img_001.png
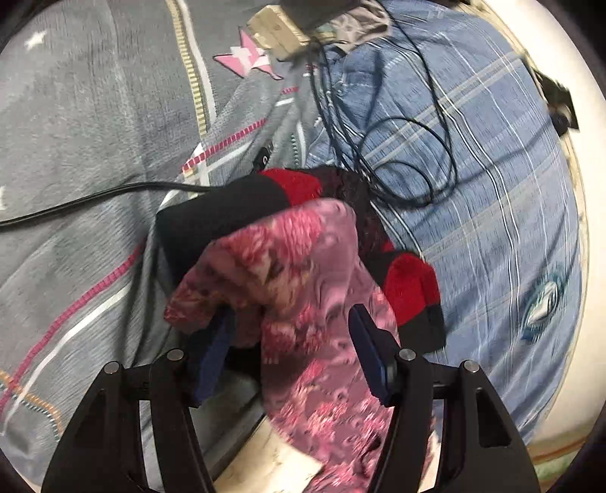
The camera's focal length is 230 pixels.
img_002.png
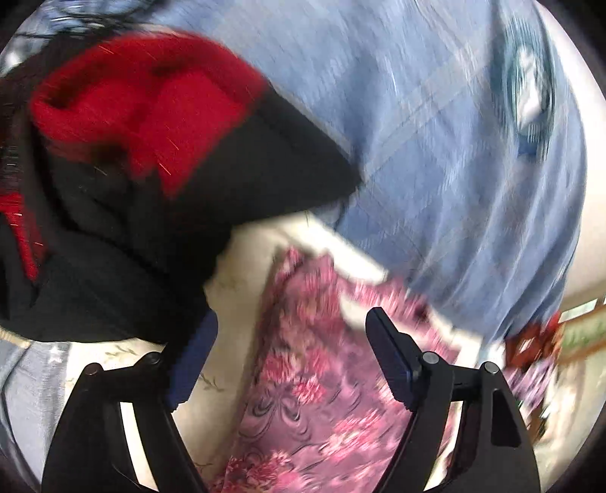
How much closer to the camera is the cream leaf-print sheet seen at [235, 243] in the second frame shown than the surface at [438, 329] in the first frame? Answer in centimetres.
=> 8.8
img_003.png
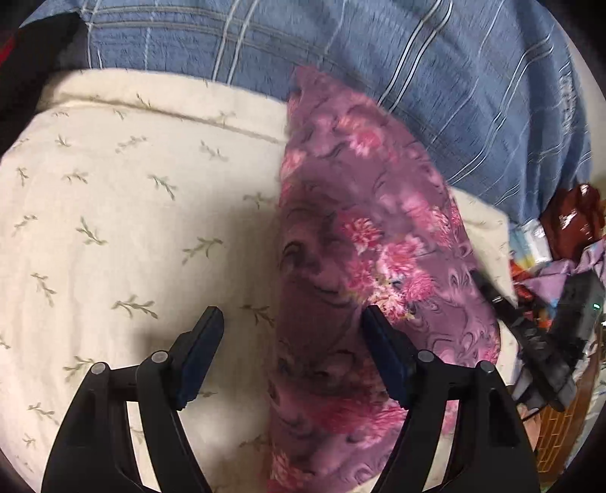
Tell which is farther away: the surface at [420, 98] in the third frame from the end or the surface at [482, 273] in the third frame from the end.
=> surface at [482, 273] in the third frame from the end
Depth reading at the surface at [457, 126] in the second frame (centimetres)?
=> 14.5
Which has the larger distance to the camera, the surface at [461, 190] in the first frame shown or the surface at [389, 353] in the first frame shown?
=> surface at [461, 190] in the first frame shown
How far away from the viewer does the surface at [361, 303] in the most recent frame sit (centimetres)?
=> 10.8
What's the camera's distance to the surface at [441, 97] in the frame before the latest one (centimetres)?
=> 12.9
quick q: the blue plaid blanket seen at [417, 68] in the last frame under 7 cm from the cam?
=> No
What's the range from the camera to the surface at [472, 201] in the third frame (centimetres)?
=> 31.5
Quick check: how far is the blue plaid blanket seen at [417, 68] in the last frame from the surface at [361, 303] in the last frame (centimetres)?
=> 22.4
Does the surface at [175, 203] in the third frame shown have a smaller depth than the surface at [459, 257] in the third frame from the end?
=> Yes
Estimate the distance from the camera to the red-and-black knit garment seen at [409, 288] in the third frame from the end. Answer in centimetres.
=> 23.1
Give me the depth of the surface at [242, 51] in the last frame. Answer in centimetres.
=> 13.6
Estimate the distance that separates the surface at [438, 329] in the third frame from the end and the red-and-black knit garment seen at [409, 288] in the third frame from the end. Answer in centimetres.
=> 9.8
